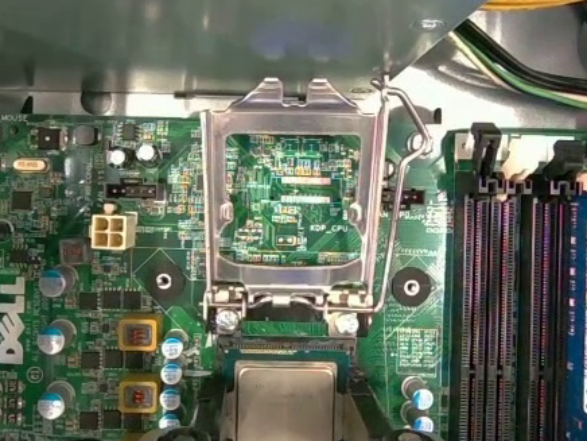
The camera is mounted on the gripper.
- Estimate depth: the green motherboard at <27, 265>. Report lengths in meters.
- approximately 0.158 m
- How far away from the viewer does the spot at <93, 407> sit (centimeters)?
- approximately 16.2 cm
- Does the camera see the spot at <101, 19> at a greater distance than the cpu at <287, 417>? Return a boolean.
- false
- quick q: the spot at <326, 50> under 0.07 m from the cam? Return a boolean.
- false
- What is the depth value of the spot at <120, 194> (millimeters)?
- approximately 155 mm
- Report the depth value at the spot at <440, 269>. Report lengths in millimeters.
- approximately 168 mm
